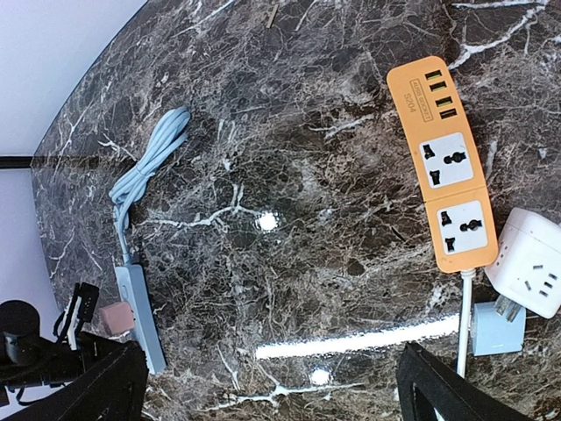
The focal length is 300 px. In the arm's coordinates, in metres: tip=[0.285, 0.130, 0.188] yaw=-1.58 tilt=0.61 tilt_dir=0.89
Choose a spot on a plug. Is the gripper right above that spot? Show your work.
Plug: pixel (524, 274)
Where the gripper would land: (373, 255)
Error right in the image ~ 0.117 m
Error up in the image ~ 0.006 m (measured parallel to the ground, though from here the point appears below the landing spot)
Image right, in the arm's axes = (cos(yaw), sin(yaw)) = (cos(-1.58), sin(-1.58)) = (-0.009, -1.000)
Image up, in the arm's axes = (-sin(yaw), cos(yaw)) = (1.000, -0.009)
Move = error right * image right + error up * image up = 0.117 * (-0.009, -1.000) + 0.006 * (1.000, -0.009) = (0.005, -0.117) m
Goal = tip + move = (0.285, 0.130) + (0.005, -0.117) = (0.290, 0.013) m
Distance to move = sqrt(0.005**2 + (-0.117)**2) = 0.117 m
Lined up (within 0.02 m)? 0.117 >= 0.02, so no
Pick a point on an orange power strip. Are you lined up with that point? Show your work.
Orange power strip: pixel (422, 87)
Where the gripper would land: (373, 255)
Error right in the image ~ 0.045 m
Error up in the image ~ 0.133 m
Image right, in the arm's axes = (cos(yaw), sin(yaw)) = (cos(-1.58), sin(-1.58)) = (-0.009, -1.000)
Image up, in the arm's axes = (-sin(yaw), cos(yaw)) = (1.000, -0.009)
Move = error right * image right + error up * image up = 0.045 * (-0.009, -1.000) + 0.133 * (1.000, -0.009) = (0.133, -0.046) m
Goal = tip + move = (0.285, 0.130) + (0.133, -0.046) = (0.418, 0.084) m
Distance to move = sqrt(0.133**2 + (-0.046)**2) = 0.141 m
Lined up (within 0.02 m)? 0.141 >= 0.02, so no
